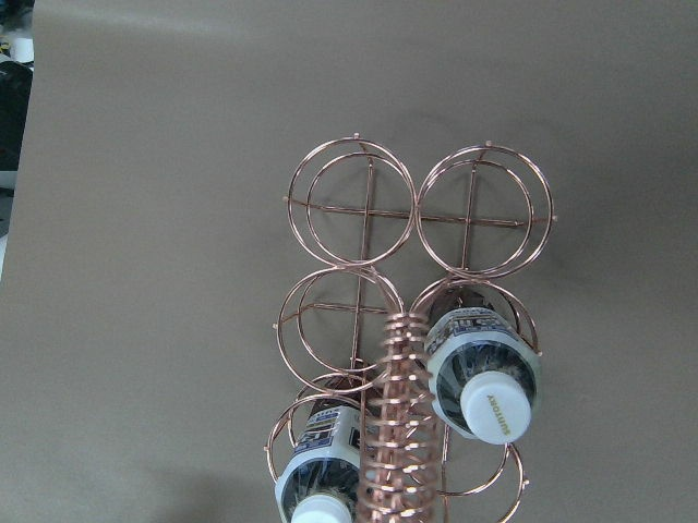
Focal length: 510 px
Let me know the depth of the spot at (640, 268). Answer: 414 mm from the camera.
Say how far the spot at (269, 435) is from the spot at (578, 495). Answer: Estimated: 272 mm.
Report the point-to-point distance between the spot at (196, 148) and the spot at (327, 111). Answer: Approximately 124 mm.
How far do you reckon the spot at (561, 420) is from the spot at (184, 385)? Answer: Somewhere around 336 mm.
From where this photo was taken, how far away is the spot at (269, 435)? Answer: Approximately 464 mm.
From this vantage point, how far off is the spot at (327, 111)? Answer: That's 441 mm.
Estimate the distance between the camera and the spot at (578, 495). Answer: That's 430 mm.
